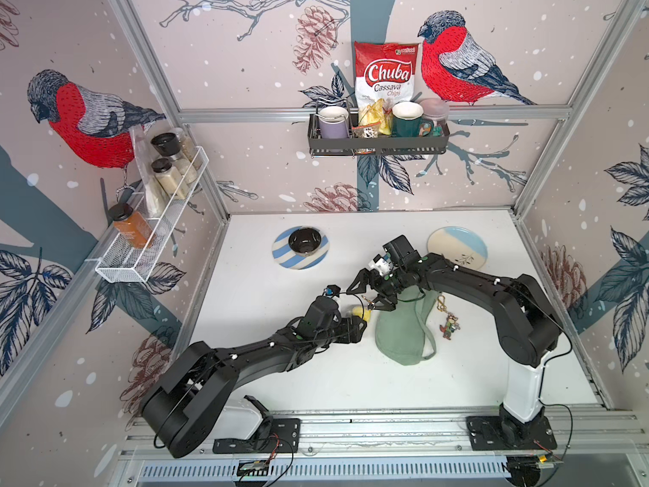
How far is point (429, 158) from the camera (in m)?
1.139
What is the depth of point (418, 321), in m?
0.901
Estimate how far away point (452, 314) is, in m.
0.944
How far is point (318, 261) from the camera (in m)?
1.075
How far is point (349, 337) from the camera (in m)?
0.774
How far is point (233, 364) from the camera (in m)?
0.480
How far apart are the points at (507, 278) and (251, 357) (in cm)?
46.7
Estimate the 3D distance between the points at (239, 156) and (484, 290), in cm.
92.0
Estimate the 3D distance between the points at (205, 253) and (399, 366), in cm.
81.2
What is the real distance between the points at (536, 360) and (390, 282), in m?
0.364
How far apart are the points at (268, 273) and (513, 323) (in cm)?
78.7
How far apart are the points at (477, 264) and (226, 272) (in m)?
0.863
